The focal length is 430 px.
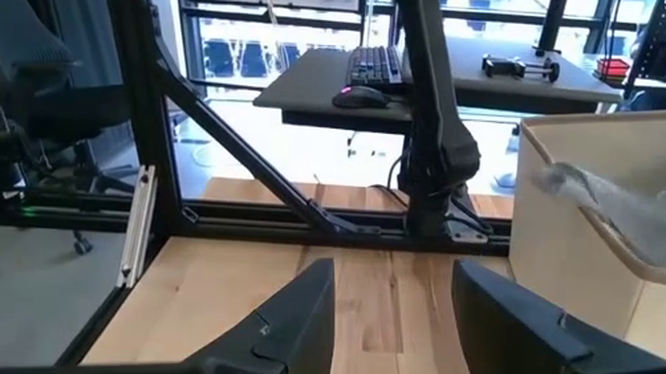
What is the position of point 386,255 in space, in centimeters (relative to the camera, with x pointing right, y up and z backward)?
(7.5, -9.4, -58.3)

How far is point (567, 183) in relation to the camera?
35.2cm

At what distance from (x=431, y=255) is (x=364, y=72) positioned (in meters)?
0.636

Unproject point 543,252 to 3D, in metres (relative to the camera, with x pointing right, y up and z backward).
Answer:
(0.220, -0.069, -0.433)

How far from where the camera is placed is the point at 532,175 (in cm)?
46.0

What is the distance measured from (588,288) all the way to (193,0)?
124.34 inches

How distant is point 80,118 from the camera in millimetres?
1930

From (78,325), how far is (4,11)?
1793 millimetres

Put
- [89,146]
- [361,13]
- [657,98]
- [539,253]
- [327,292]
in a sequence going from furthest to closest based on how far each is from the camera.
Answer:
[361,13] → [89,146] → [657,98] → [539,253] → [327,292]

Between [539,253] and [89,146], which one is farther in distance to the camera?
[89,146]

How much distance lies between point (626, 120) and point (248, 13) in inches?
112.90

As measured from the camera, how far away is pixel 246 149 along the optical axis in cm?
54.2

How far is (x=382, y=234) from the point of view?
0.593 meters

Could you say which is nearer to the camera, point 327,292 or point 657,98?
point 327,292

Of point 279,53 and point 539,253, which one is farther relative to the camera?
point 279,53

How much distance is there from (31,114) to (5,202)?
1.546 metres

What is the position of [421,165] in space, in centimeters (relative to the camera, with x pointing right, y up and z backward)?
(11.3, 2.7, -54.1)

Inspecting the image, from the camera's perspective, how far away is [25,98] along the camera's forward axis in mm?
1805

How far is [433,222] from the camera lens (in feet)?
1.894

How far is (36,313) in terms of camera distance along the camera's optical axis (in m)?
1.580

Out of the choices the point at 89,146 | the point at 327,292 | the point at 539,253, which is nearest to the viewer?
the point at 327,292

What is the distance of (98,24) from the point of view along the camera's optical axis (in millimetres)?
2283

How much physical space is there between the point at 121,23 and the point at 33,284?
5.378 ft
